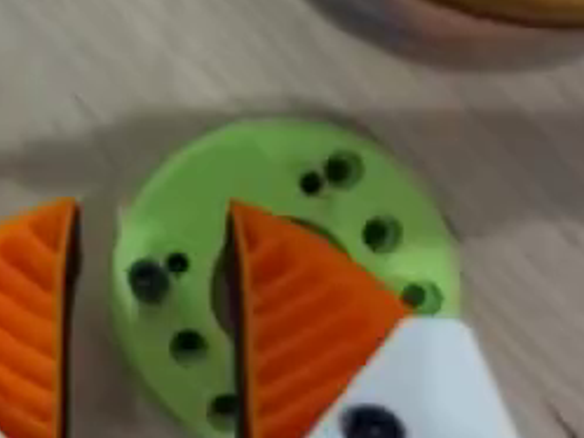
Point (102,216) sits 233 mm from the camera.
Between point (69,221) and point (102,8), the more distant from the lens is point (102,8).
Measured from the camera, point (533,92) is 249 mm away.
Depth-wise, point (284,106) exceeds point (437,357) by 81 mm.
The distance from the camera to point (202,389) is 212 mm.
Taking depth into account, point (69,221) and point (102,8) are 80 mm apart.
